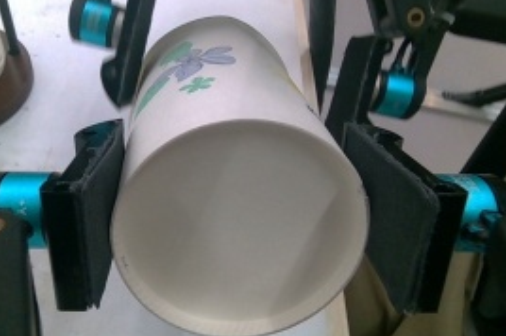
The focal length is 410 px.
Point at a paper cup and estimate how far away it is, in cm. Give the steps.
Pixel: (242, 210)
Opposite edges: (115, 257), (320, 121)
Span in pixels = sqrt((320 - 115)^2 + (257 - 121)^2) = 246 px
Actual span ≈ 5.0 cm
Distance = focal length * actual span / span in pixels = 410 * 5.0 / 246 = 8.3 cm
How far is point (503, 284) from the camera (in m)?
0.062
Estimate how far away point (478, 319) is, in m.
0.071
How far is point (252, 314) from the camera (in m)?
0.089
